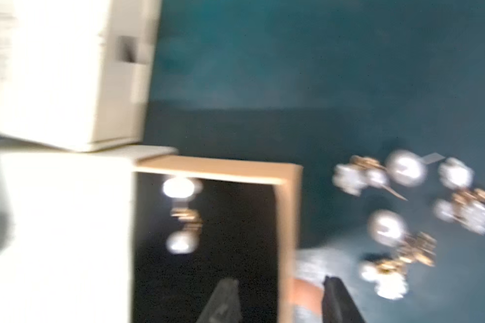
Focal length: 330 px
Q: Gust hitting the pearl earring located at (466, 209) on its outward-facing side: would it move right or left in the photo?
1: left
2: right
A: 1
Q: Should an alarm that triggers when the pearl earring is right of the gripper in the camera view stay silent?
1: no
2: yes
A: 1
